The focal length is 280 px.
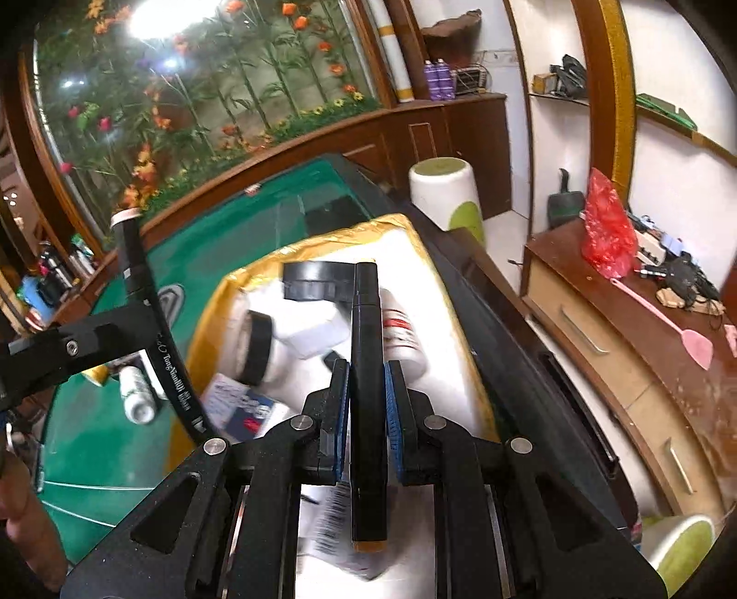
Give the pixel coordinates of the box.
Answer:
(428, 257)

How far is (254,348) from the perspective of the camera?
0.599 feet

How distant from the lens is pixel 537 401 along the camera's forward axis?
0.142m

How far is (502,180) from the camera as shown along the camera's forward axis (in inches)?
54.19

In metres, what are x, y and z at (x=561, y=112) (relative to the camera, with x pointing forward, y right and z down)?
(0.741, 0.788, -0.757)

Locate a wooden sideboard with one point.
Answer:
[645,322]

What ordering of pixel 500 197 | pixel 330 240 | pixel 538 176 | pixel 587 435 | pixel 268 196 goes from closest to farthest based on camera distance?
pixel 587 435
pixel 330 240
pixel 268 196
pixel 538 176
pixel 500 197

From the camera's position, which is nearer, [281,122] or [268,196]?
[268,196]

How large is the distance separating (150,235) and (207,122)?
637 mm

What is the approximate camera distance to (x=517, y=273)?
46.18 inches

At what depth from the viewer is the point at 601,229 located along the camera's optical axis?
597mm

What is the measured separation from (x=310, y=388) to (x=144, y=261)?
0.139 metres

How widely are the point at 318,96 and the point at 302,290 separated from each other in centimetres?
135.0

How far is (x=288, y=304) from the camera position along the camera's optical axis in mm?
204

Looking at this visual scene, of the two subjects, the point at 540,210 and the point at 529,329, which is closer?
the point at 529,329

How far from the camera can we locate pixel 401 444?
7.3 cm

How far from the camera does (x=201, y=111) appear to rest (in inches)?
37.63

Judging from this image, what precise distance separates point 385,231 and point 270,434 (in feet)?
0.674

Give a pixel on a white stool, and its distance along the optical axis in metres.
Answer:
[444, 194], 1.031 metres

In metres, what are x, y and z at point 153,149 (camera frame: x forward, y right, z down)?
(0.949, -1.029, -0.735)
